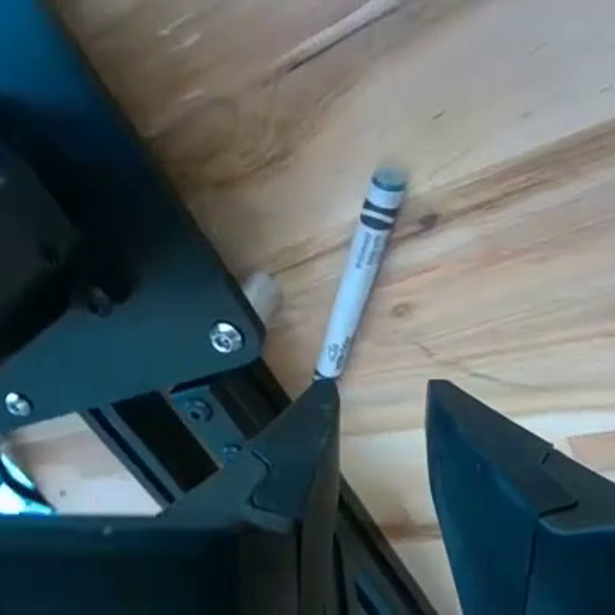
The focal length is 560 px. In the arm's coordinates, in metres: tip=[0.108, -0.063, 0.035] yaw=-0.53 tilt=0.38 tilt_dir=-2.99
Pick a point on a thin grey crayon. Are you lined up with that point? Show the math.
Thin grey crayon: pixel (356, 272)
Where the gripper would land: (430, 281)
Offset right in the picture ≈ -0.020 m
Offset up in the picture ≈ 0.004 m
Picture right, in the arm's axes = (cos(yaw), sin(yaw)) = (cos(-0.53), sin(-0.53)) = (0.863, -0.506)
Picture up, in the arm's axes = (-sin(yaw), cos(yaw)) = (0.506, 0.863)
Move = offset right · picture right + offset up · picture up = -0.020 · (0.863, -0.506) + 0.004 · (0.506, 0.863) = (-0.015, 0.014) m
New position = tip + move = (0.108, -0.063) + (-0.015, 0.014) = (0.093, -0.049) m
Length of the move = √((-0.015)² + 0.014²) = 0.021 m
Lined up (within 0.02 m)? 0.021 ≥ 0.02, so no
